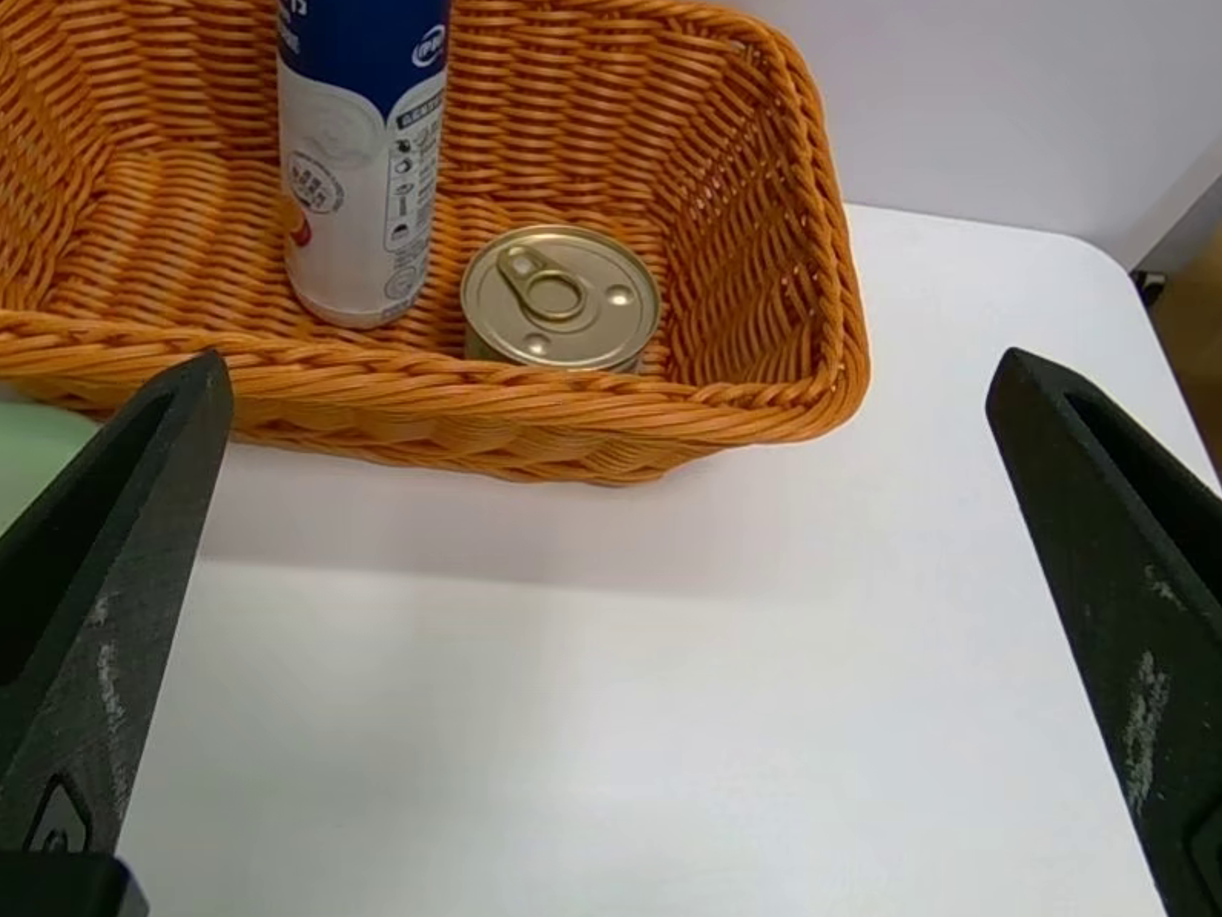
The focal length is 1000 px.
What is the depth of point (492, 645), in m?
0.321
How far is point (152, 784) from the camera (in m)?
0.279
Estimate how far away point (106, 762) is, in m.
0.087
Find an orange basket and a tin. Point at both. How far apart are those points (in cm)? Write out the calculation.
Orange basket: pixel (39, 217), depth ≈ 35.3 cm
Tin: pixel (556, 291), depth ≈ 34.2 cm
Offset across the image ≈ 18.5 cm
Depth offset = 35.3 - 34.2 = 1.1 cm
Straight-line distance = √(offset across the image² + depth offset²) = √(18.5² + 1.1²) = 18.5 cm
